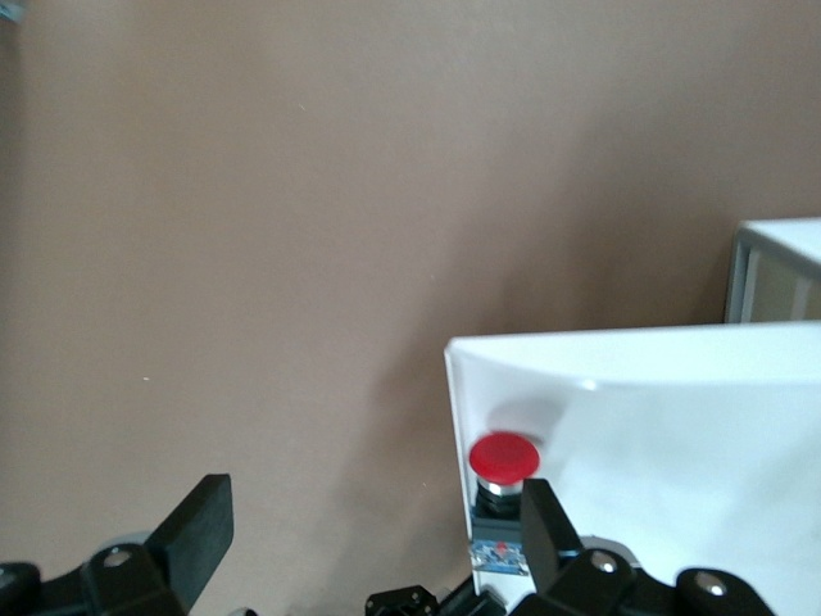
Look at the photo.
Planning a pinch grasp on the red-capped button: how wide is it? Answer in metres. Tell me briefly.
Approximately 0.035 m.

